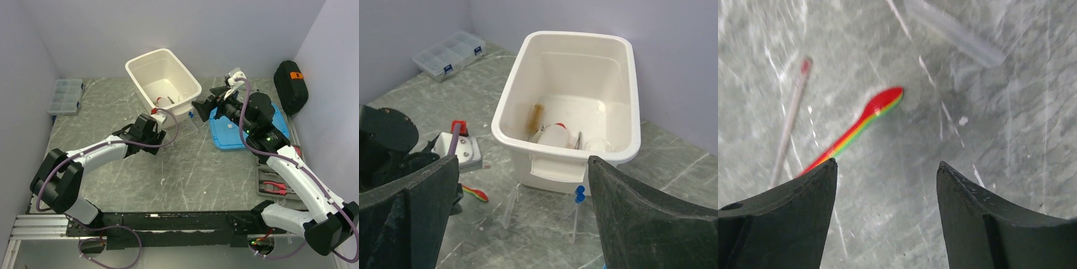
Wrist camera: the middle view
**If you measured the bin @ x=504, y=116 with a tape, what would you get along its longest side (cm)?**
34.9 centimeters

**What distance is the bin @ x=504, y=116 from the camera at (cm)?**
42.6 centimeters

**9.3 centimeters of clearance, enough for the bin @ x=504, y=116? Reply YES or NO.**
NO

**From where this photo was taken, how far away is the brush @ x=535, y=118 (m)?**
0.588 meters

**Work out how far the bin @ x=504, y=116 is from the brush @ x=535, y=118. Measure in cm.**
17.1 centimeters

